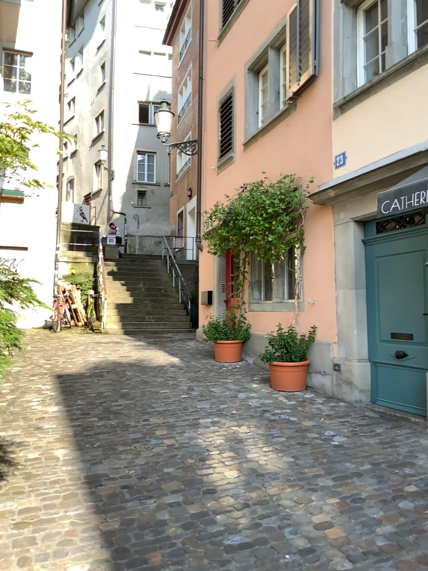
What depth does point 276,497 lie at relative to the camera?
116 inches

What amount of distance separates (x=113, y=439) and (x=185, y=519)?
4.77ft

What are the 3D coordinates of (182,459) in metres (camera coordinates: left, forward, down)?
(0.24, 3.56, 1.32)

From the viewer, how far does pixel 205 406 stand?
498 cm

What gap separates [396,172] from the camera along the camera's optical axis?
457 centimetres

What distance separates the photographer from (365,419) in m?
4.57

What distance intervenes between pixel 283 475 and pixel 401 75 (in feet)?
12.6

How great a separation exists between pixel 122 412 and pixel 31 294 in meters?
3.02

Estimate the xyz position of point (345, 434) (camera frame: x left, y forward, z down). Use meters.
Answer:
(-1.13, 4.10, 1.31)

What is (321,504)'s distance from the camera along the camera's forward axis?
287 centimetres

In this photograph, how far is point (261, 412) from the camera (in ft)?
15.6

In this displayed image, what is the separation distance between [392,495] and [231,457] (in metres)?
1.17

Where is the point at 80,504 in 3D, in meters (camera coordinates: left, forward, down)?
(0.82, 2.87, 1.34)

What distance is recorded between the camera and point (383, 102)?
481 centimetres

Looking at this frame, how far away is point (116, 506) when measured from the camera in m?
2.85

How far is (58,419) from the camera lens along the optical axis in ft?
14.8
